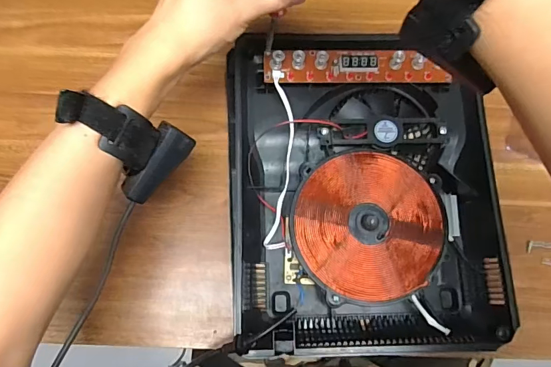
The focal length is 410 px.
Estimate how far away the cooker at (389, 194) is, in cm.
43.8
